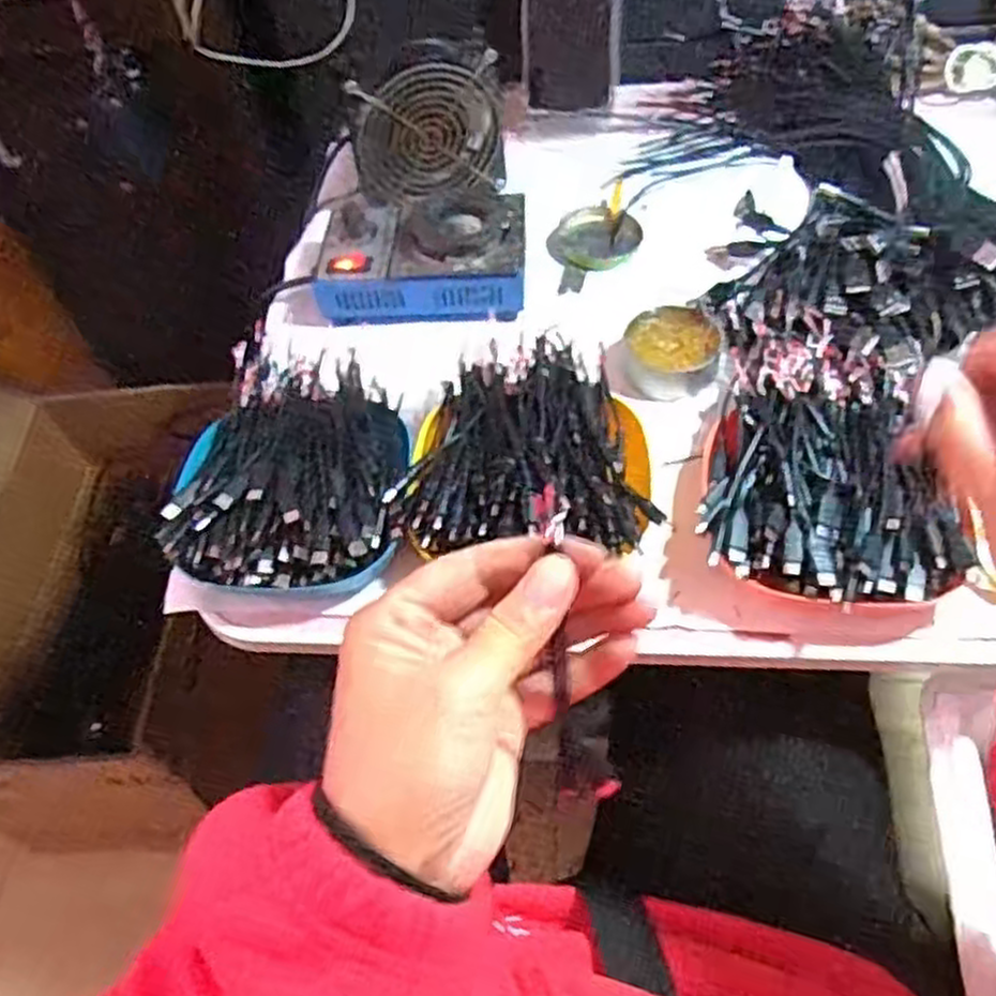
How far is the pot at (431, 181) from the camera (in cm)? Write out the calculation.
Edge pixels: (421, 39), (421, 321)
True size ≈ 20.6 cm
Size in the image = 321 - 39 = 282 px
Focal length ≈ 840 px
Distance from the camera = focal length · true size / size in the image = 840 · 20.6 / 282 = 61.4 cm
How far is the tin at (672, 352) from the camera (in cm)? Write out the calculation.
Edge pixels: (623, 352), (720, 352)
True size ≈ 6.4 cm
Size in the image = 720 - 623 = 97 px
Distance from the camera = focal length · true size / size in the image = 840 · 6.4 / 97 = 55.4 cm
